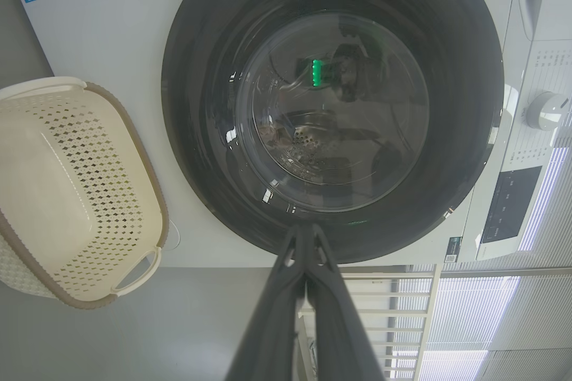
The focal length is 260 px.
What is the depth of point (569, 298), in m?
1.368
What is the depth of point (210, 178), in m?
0.402
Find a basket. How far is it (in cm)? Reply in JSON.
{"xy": [71, 218], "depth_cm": 42.6}
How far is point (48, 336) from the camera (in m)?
0.367
